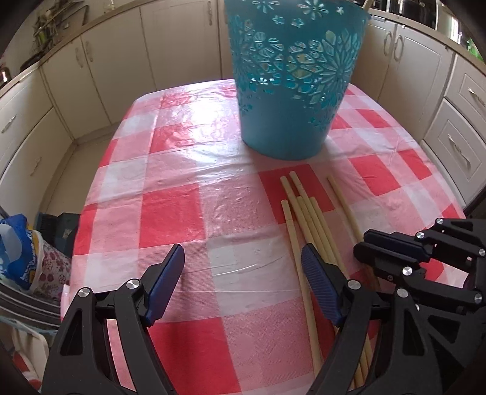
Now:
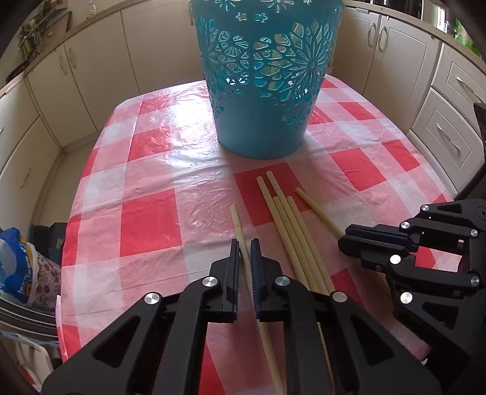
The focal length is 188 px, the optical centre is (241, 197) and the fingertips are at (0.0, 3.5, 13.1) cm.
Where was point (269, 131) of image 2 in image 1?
[295, 132]
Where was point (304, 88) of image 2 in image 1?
[331, 93]
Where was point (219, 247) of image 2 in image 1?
[243, 242]
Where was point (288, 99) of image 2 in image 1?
[316, 102]
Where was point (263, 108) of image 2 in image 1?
[291, 110]
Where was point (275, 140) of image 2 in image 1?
[300, 141]
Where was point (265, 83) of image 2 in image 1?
[296, 85]
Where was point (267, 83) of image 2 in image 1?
[298, 86]
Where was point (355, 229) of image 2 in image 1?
[373, 234]
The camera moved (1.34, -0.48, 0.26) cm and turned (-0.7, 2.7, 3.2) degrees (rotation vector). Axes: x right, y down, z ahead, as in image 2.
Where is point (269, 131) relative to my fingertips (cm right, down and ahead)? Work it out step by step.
Same point in image 1: (295, 132)
Lens distortion: too large to triangulate
Estimated depth ≈ 15.6 cm
Right of the camera ≈ 2.4 cm
Down from the camera ≈ -5.8 cm
Offset = (right, down, depth) - fingertips = (2.4, -5.8, 15.6) - (0.0, 3.5, 13.1) = (2.4, -9.3, 2.5) cm
Between the fingers? no
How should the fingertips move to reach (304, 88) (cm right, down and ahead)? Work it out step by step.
Same point in image 1: (331, 93)
Lens distortion: too large to triangulate
Estimated depth ≈ 12.2 cm
Right of the camera ≈ 4.9 cm
Down from the camera ≈ -8.5 cm
Offset = (right, down, depth) - fingertips = (4.9, -8.5, 12.2) - (0.0, 3.5, 13.1) = (4.9, -12.0, -0.9) cm
Between the fingers? no
